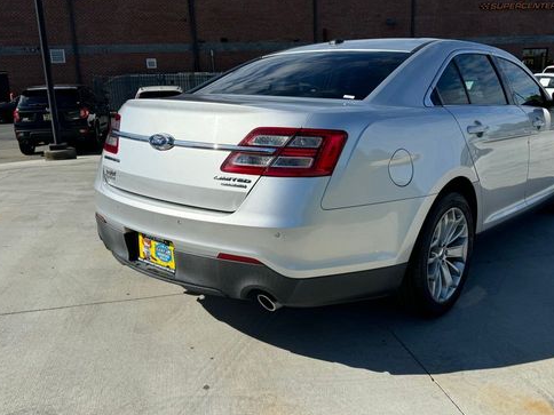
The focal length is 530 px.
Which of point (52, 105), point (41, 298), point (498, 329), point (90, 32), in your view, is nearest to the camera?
point (498, 329)

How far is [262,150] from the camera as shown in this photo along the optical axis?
2426 millimetres

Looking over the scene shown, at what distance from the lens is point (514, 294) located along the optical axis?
138 inches

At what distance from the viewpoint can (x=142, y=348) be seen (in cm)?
297

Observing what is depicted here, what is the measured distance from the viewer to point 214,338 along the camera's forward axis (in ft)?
10.0

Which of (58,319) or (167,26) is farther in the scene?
(167,26)

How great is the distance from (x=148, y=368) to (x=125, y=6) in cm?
2861

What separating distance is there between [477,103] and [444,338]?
1628 millimetres

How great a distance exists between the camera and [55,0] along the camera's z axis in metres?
27.1

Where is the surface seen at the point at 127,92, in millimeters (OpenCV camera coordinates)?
(-7514, -5832, 26793)

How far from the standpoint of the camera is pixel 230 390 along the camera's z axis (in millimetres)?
2561

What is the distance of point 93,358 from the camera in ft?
9.44

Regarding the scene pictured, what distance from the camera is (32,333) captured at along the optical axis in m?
3.18

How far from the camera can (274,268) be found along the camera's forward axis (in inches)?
96.1

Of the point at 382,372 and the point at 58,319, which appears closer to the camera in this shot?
the point at 382,372

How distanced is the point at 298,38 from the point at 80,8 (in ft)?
38.0

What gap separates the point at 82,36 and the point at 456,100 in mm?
28188

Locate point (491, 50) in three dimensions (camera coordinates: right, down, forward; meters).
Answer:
(1.66, -1.21, 4.00)

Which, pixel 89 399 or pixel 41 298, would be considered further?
pixel 41 298

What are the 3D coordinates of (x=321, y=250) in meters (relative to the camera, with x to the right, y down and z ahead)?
(0.21, 0.20, 2.46)

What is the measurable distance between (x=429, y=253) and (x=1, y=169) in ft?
26.9

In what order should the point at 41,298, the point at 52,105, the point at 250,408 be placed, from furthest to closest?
1. the point at 52,105
2. the point at 41,298
3. the point at 250,408

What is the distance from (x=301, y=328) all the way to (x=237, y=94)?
1.48 m
